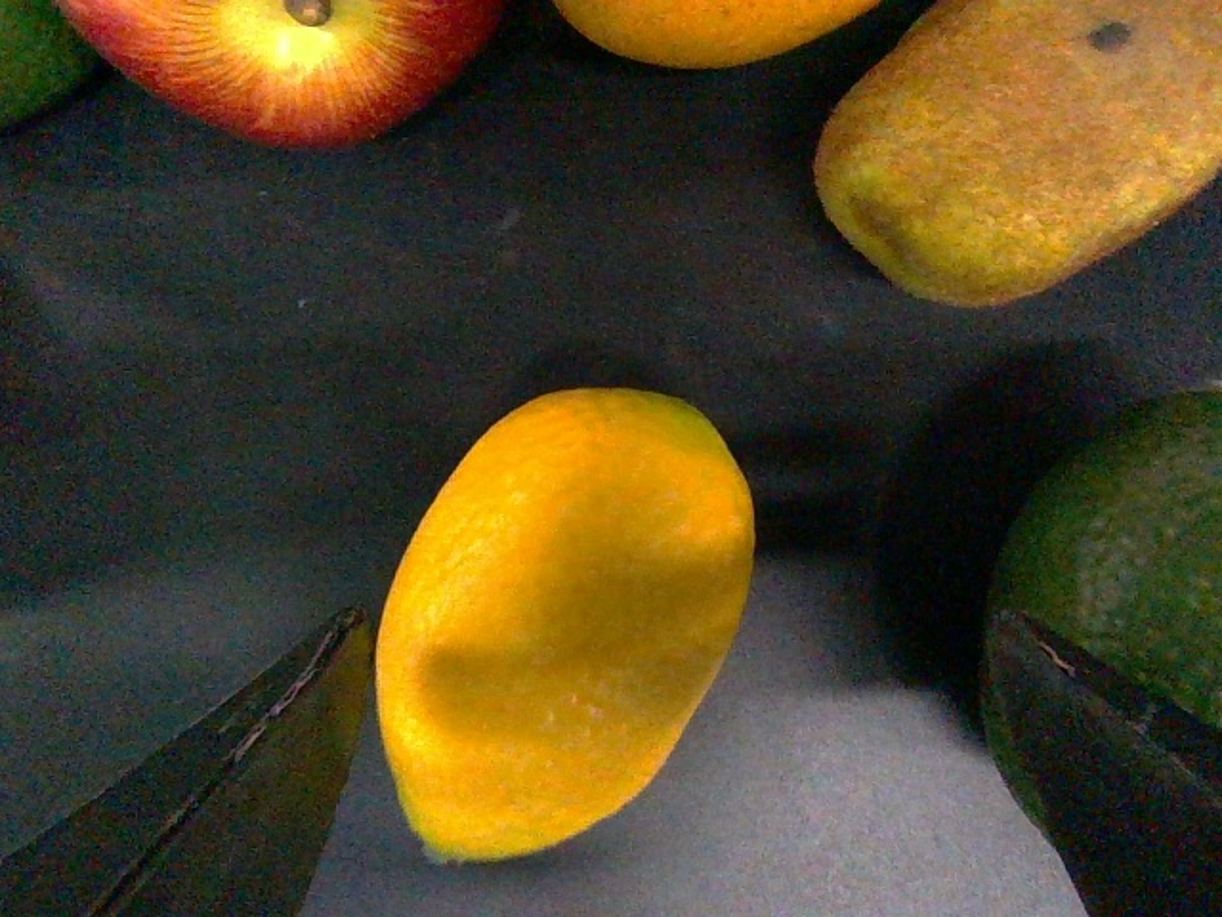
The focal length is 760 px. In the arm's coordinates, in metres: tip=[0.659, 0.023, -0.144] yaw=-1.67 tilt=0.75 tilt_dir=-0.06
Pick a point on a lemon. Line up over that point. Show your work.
Lemon: at (562, 610)
Spot straight below the gripper: (666, 638)
Offset right in the picture ≈ -0.015 m
Offset up in the picture ≈ 0.003 m
Picture right, in the arm's axes = (cos(yaw), sin(yaw)) = (cos(-1.67), sin(-1.67)) = (-0.099, -0.995)
Picture up, in the arm's axes = (-sin(yaw), cos(yaw)) = (0.995, -0.099)
Move = offset right × picture right + offset up × picture up = -0.015 × (-0.099, -0.995) + 0.003 × (0.995, -0.099) = (0.004, 0.015) m
Goal = tip + move = (0.659, 0.023) + (0.004, 0.015) = (0.663, 0.038) m
Distance to move = √(0.004² + 0.015²) = 0.016 m
Already lined up (within 0.02 m)? 0.016 < 0.02, so yes
